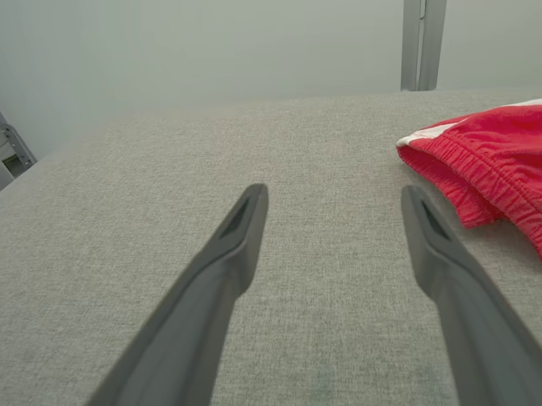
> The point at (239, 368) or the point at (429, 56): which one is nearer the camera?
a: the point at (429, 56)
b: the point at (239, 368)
b
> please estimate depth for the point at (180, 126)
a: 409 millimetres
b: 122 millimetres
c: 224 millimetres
a
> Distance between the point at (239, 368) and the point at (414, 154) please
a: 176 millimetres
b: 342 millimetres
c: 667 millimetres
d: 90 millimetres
a
